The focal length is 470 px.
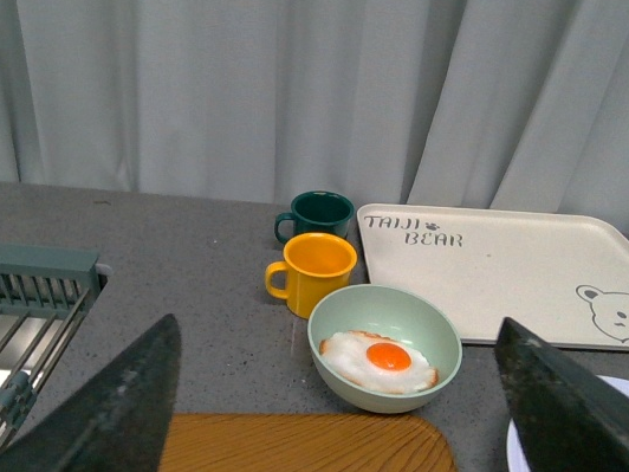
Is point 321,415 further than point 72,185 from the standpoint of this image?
No

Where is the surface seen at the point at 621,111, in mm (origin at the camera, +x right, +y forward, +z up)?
(400, 634, 162)

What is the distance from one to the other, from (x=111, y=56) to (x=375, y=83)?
0.350 metres

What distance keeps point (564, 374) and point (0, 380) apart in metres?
0.529

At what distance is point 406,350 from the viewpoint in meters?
0.448

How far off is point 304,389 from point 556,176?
1.591ft

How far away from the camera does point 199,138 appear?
0.659m

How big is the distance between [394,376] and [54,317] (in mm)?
407

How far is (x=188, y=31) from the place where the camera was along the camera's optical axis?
1.909ft

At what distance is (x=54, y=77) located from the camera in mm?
606

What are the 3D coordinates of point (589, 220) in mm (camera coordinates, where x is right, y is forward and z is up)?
(412, 725, 23)

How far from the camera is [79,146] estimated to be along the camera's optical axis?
668 millimetres

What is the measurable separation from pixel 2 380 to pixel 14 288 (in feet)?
0.496

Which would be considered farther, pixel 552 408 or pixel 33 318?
pixel 33 318

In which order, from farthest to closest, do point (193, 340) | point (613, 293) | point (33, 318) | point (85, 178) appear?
point (85, 178) → point (613, 293) → point (33, 318) → point (193, 340)

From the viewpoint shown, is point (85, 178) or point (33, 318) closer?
point (33, 318)

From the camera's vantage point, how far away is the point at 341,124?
0.652m

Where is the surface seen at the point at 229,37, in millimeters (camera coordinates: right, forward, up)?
(-105, 583, 246)

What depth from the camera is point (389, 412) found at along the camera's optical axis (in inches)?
15.18

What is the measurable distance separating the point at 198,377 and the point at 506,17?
20.76 inches

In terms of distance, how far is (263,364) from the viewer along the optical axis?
0.441 m

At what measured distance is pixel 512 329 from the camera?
9.5 cm

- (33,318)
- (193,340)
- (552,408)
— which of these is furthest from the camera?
(33,318)
